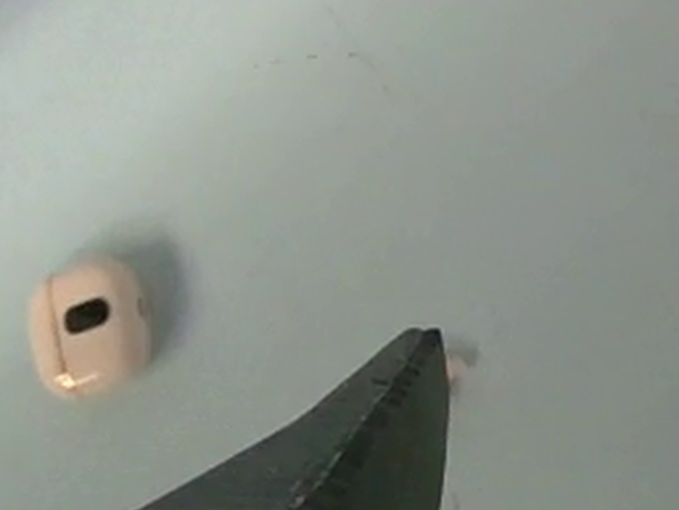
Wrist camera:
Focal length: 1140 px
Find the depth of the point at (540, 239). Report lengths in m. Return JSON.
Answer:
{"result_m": 0.441}
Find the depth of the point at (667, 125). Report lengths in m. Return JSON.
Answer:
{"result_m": 0.435}
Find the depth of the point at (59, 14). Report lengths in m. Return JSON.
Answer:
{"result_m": 0.557}
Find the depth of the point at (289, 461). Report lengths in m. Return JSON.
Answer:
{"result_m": 0.101}
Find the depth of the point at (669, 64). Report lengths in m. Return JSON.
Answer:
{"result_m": 0.442}
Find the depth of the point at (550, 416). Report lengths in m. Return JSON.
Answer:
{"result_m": 0.420}
